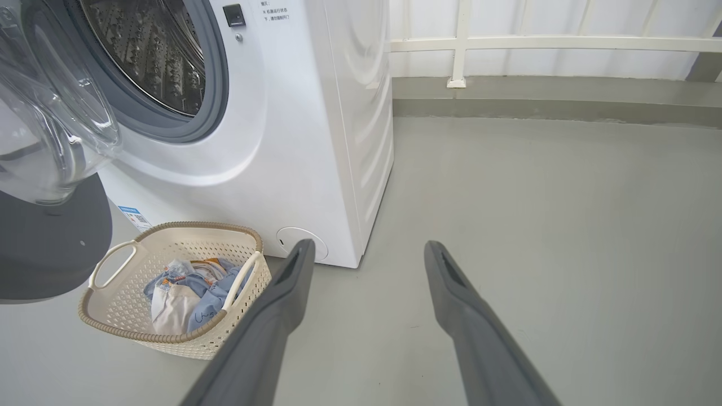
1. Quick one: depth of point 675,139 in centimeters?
79.3 cm
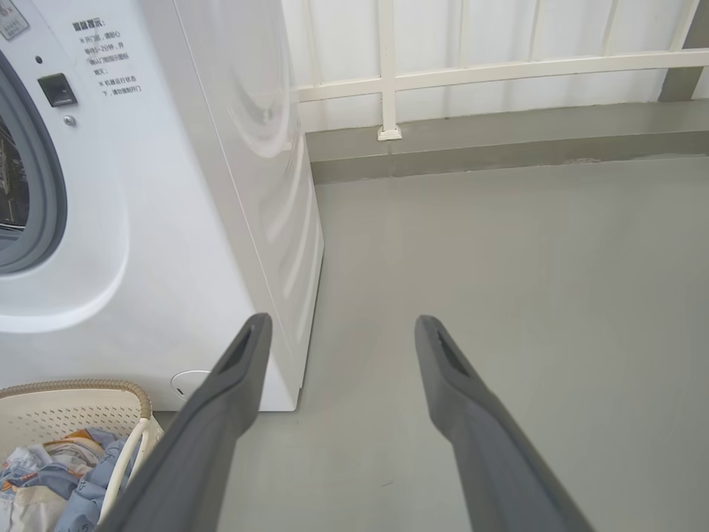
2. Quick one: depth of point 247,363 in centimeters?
8.5 cm
